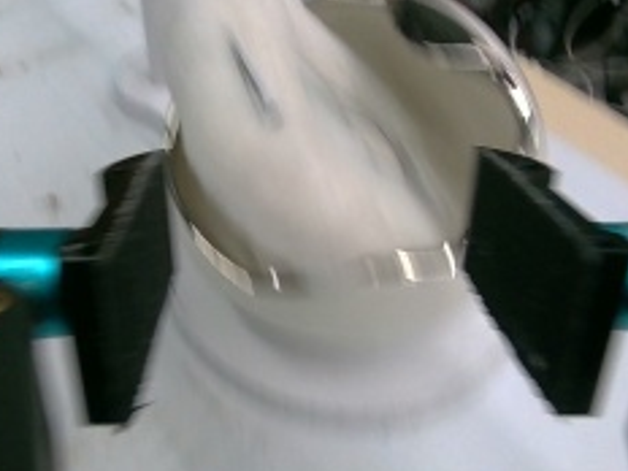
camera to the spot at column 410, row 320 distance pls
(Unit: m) around 0.192m
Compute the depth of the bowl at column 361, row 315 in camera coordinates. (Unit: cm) around 18.3cm
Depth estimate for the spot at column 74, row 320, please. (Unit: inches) around 3.1in
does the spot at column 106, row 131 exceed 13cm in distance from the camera yes
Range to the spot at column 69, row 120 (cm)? around 31.6cm
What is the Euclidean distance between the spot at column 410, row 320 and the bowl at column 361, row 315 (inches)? around 0.7in
